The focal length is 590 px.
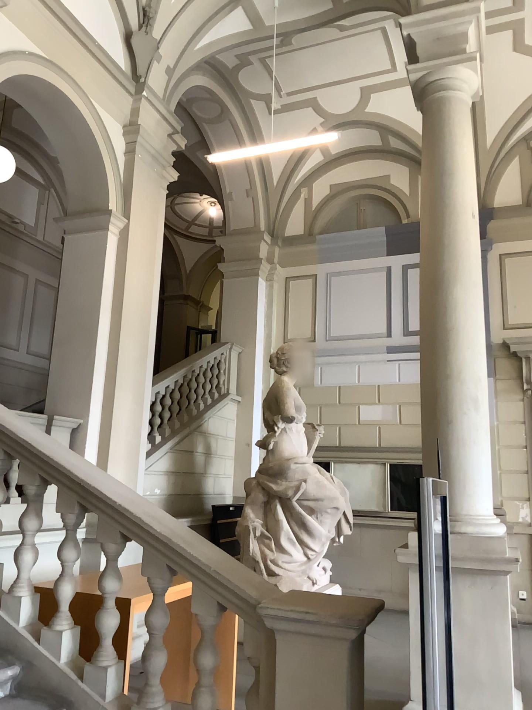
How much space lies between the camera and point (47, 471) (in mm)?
3059

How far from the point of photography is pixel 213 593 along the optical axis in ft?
8.55

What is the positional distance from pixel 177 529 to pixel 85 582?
135cm

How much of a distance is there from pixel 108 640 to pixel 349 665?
1.30 meters

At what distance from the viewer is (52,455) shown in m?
3.08

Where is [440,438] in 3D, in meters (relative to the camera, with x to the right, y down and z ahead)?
(1.44, 0.74, 4.84)

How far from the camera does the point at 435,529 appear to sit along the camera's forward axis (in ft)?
9.15

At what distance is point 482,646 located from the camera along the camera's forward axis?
4223 millimetres

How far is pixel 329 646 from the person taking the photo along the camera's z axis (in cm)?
232

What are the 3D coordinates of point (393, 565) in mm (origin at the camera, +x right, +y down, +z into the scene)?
(1011, 1716, 4656)

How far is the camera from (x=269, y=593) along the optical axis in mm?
2410

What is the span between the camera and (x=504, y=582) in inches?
171

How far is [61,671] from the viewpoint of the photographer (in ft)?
9.61

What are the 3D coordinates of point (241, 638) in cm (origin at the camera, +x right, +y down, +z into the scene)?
(-10, 126, 256)
